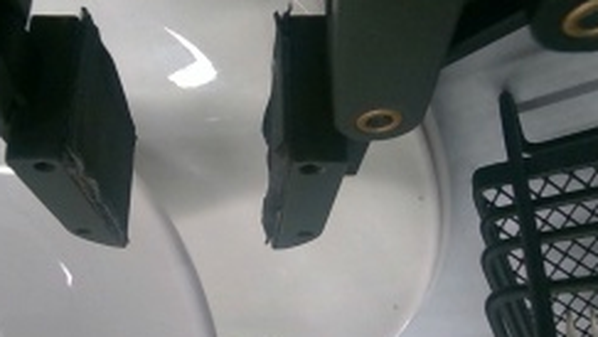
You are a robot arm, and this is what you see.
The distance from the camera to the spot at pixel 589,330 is 158 mm.
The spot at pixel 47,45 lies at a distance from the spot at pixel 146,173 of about 108 mm.
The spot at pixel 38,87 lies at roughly 68 mm from the camera.
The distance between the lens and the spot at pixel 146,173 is 176 mm.
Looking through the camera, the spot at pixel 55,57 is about 70 mm away.
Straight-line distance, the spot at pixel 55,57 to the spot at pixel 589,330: 157 mm.
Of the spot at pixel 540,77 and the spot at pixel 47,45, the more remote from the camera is the spot at pixel 540,77.
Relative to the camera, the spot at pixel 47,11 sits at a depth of 143 mm.
